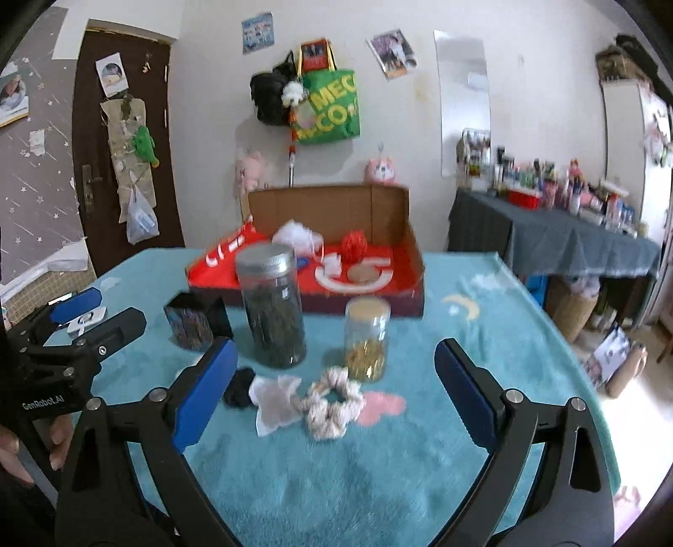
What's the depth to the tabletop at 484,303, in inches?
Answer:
Its depth is about 13.7 inches.
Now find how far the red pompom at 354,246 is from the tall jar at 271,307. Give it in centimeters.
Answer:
About 27.5 centimeters.
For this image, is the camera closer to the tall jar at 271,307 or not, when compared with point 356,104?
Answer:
Yep.
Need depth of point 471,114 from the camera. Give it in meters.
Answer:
Looks like 1.080 meters.
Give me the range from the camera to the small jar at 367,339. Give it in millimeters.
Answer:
221 millimeters, roughly.
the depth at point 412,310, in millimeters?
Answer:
It's 325 millimeters away.
